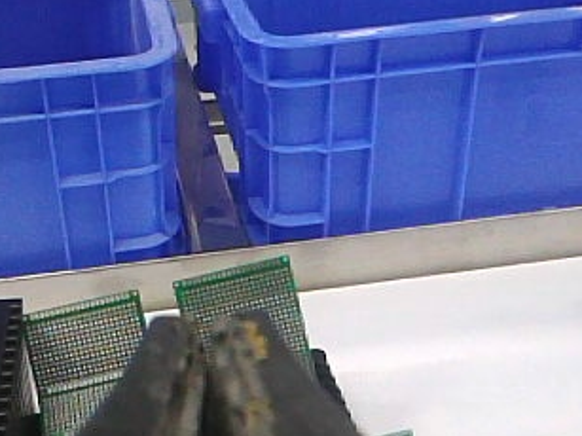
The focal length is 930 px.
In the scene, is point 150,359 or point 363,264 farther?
point 363,264

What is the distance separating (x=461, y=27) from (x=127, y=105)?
8.05 inches

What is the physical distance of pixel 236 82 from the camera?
63.4 centimetres

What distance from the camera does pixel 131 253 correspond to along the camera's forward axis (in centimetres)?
60.8

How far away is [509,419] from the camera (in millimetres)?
518

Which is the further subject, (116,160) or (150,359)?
(116,160)

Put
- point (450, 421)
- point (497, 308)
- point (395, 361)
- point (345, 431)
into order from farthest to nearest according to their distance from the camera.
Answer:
point (497, 308), point (395, 361), point (450, 421), point (345, 431)

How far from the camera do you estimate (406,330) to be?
1.943 feet

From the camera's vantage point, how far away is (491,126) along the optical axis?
0.62 metres

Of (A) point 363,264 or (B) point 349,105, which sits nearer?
(B) point 349,105

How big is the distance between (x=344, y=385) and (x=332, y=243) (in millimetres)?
113

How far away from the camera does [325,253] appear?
0.63 m

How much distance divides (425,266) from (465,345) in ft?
0.28

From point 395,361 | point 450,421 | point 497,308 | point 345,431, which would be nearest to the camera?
point 345,431

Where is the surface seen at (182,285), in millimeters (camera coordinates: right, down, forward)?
(-54, 33, 461)

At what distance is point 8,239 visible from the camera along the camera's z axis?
58.0 cm

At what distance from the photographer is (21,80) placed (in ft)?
1.68

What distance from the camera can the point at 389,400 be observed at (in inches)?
20.96

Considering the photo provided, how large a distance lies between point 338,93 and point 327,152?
4.2cm

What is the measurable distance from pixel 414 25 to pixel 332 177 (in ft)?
0.36

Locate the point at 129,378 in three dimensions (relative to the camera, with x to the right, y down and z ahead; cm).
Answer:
(-1.8, 1.8, 10.5)

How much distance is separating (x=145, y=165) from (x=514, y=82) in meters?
0.24

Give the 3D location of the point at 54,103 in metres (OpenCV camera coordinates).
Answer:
(-0.138, -0.067, 0.529)
